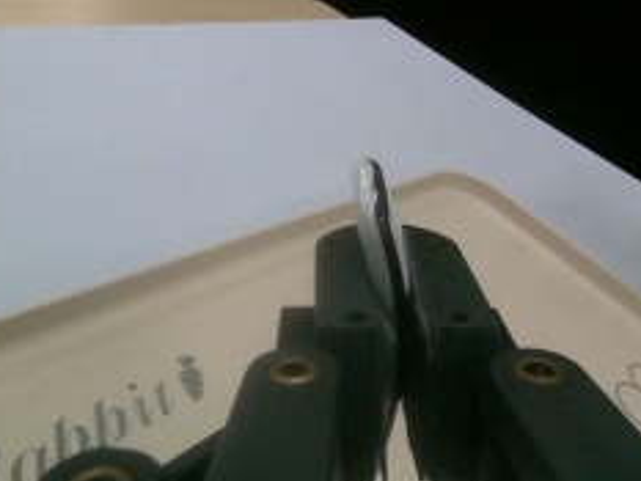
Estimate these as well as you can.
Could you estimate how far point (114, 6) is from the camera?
494 millimeters.

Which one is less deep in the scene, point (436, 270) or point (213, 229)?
Point (436, 270).

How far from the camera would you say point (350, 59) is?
525 millimeters.

